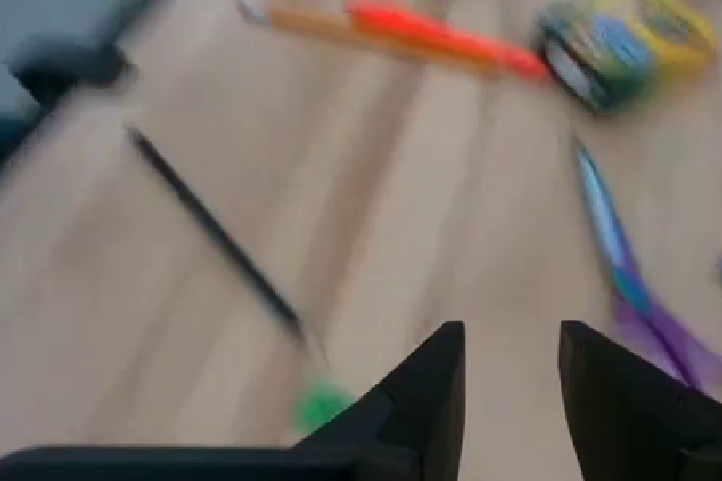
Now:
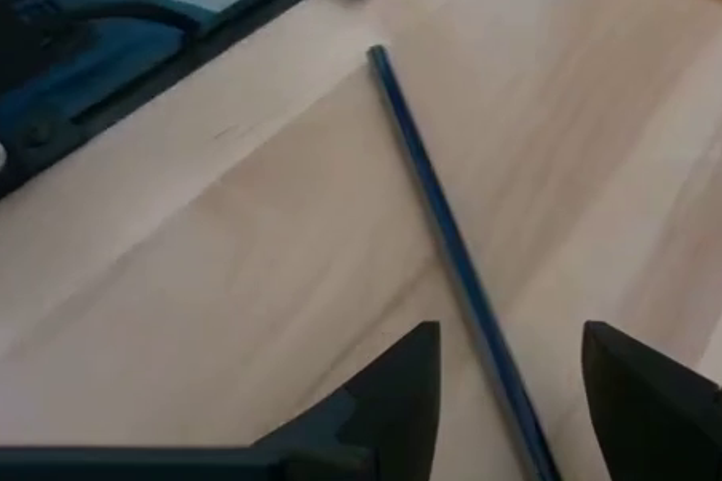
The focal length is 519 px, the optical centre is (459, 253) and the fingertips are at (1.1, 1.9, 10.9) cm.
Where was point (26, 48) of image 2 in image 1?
out of view
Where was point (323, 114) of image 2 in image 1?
[109, 181]
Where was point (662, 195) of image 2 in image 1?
[332, 173]
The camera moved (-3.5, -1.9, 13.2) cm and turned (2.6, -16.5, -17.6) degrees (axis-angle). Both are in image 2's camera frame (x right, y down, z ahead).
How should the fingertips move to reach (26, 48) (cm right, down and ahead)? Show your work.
In image 1: out of view, so can't triangulate
Depth by eye ≈ 14.2 cm
Right of the camera ≈ -12.0 cm
Down from the camera ≈ -5.7 cm
Offset = (right, down, depth) - fingertips = (-12.0, -5.7, 14.2) - (1.1, 1.9, 10.9) = (-13.1, -7.6, 3.3) cm
Between the fingers? no
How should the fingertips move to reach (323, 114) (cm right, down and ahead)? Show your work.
In image 1: (109, 181)
Lens distortion: small, but the shift is too small to rely on once the turn is undone
Depth by eye ≈ 16.9 cm
Right of the camera = (x - centre x) · depth / focal length = (323 - 459) · 16.9 / 519 = -4.4 cm
Down from the camera = (y - centre y) · depth / focal length = (114 - 253) · 16.9 / 519 = -4.5 cm
Offset = (right, down, depth) - fingertips = (-4.4, -4.5, 16.9) - (1.1, 1.9, 10.9) = (-5.5, -6.4, 6.0) cm
Between the fingers? no
